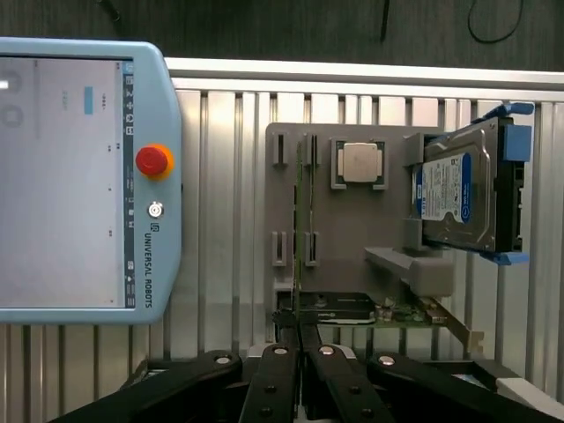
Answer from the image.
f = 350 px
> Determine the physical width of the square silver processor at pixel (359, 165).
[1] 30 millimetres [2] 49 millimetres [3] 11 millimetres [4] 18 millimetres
[2] 49 millimetres
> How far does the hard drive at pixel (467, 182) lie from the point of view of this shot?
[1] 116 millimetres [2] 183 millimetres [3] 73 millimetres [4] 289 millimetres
[4] 289 millimetres
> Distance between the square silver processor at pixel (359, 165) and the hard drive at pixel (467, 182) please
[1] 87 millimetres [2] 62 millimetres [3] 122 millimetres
[3] 122 millimetres
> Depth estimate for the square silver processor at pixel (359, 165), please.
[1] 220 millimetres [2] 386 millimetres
[2] 386 millimetres
